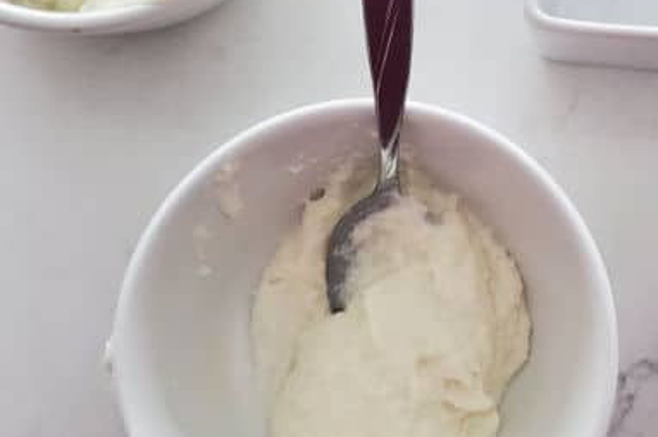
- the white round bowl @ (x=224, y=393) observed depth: 41 cm
